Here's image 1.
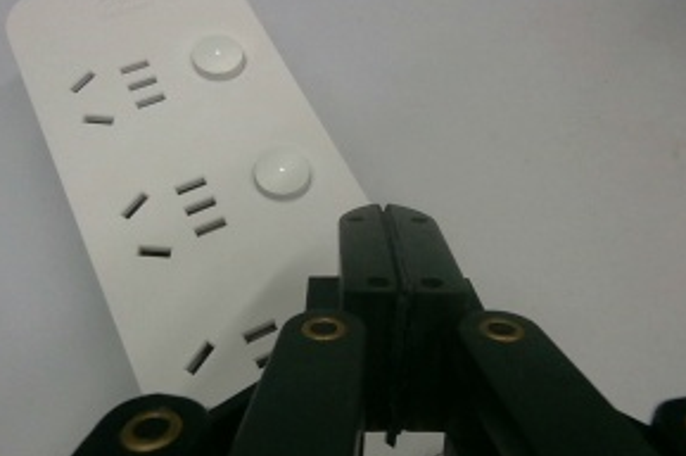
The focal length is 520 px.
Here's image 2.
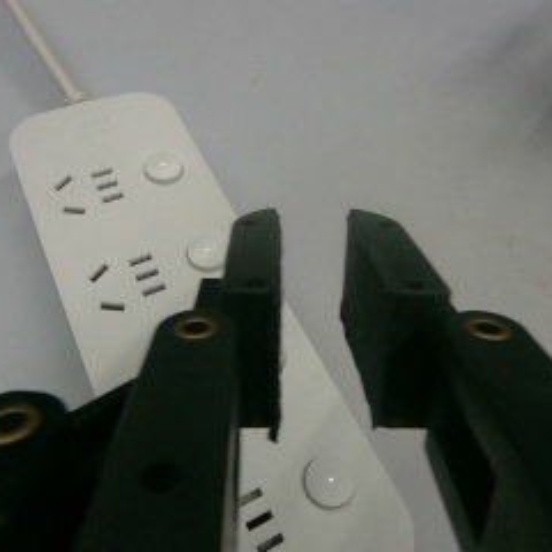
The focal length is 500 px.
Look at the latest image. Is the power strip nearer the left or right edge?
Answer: left
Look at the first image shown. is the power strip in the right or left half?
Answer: left
